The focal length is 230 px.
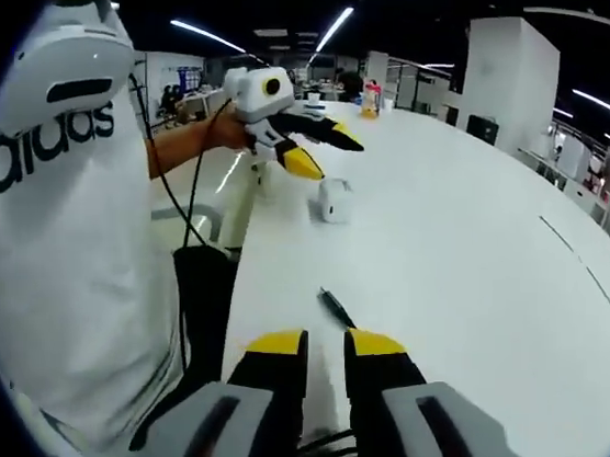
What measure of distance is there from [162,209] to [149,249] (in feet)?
0.788

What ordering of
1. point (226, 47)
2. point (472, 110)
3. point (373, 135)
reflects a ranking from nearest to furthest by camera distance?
point (373, 135)
point (472, 110)
point (226, 47)

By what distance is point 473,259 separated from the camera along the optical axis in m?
0.221

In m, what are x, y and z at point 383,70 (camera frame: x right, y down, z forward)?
(2.185, -4.674, 5.368)

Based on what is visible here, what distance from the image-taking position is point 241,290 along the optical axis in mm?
189

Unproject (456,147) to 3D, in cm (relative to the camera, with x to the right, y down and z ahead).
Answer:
(59.3, -32.8, 73.4)

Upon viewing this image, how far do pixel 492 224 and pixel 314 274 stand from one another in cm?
30.7

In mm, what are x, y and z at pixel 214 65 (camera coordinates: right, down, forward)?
(-2916, -5014, 5449)

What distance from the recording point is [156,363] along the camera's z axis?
19.9 centimetres

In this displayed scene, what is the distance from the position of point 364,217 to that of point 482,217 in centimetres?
21.6

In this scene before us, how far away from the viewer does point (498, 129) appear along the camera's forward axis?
199.3 cm

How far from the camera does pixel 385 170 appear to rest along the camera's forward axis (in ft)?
1.405

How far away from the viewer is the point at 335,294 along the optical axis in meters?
0.188

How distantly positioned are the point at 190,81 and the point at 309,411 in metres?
7.731

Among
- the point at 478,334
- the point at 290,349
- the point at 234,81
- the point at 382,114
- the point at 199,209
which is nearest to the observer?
the point at 290,349

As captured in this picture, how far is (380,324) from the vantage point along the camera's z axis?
0.533 ft

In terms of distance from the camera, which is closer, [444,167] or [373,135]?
[444,167]

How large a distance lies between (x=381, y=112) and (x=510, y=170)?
933 millimetres

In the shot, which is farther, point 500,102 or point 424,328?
point 500,102

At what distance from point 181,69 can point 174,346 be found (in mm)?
7422

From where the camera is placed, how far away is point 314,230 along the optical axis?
260mm

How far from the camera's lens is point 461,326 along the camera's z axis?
0.153 m

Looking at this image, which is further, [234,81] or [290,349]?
[234,81]
